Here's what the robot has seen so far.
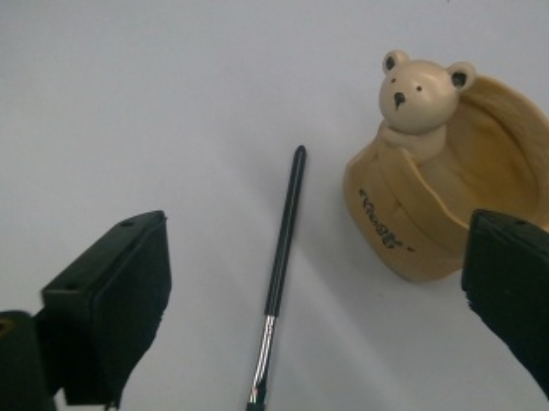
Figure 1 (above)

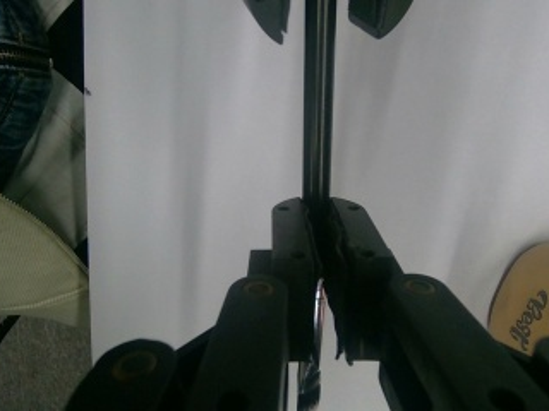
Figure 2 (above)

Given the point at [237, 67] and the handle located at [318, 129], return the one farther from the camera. the point at [237, 67]
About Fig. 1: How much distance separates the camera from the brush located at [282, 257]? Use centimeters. 20.3cm
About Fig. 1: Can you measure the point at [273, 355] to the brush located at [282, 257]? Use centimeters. 5.0cm
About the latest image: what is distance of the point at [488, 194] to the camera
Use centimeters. 21.0cm
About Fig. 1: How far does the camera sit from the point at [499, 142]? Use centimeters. 17.3cm
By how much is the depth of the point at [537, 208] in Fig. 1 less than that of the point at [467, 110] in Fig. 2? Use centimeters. 4.2cm
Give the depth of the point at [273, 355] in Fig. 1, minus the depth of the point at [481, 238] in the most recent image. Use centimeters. -3.3cm
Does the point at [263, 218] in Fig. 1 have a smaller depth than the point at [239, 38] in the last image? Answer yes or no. no
